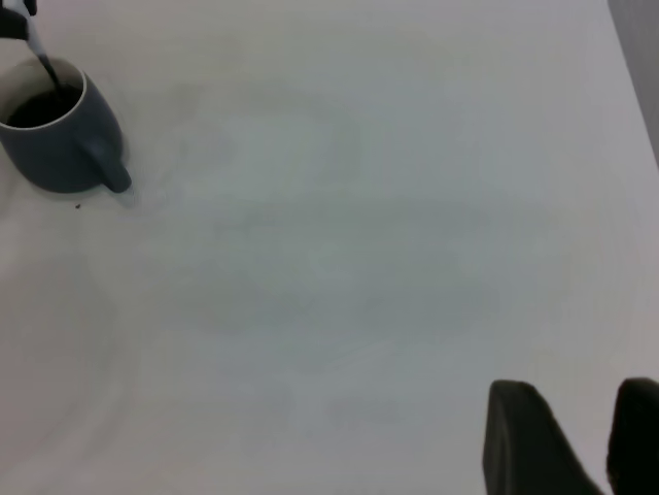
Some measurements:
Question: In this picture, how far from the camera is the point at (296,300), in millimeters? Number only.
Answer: 513

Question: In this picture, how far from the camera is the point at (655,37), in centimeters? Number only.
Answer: 68.0

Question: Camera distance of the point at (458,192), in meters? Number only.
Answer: 0.568

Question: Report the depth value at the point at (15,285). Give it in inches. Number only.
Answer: 20.3

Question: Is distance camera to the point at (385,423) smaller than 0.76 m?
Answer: yep

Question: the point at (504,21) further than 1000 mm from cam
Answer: nope

